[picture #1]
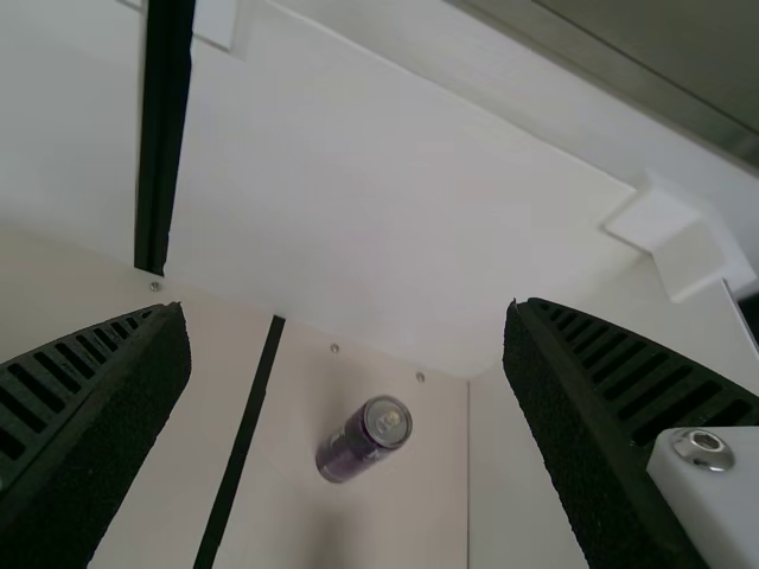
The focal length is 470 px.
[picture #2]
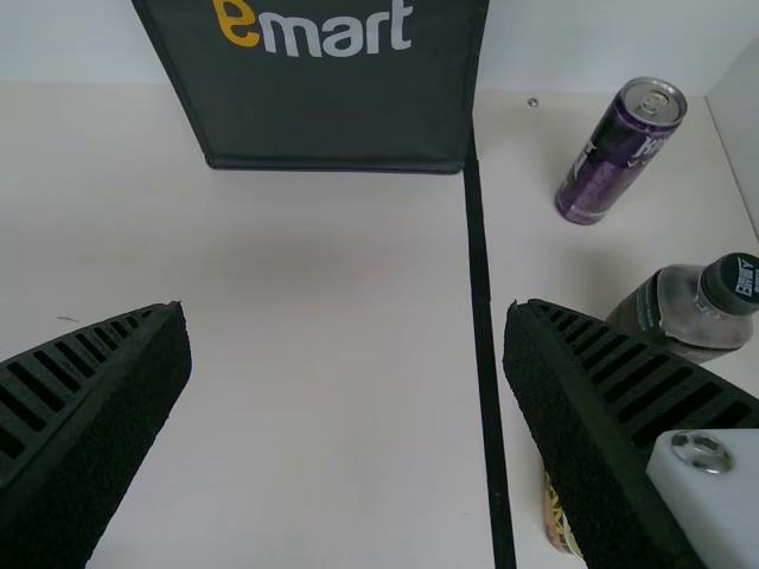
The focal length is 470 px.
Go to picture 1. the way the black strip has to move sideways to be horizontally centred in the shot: right.
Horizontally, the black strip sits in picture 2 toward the right.
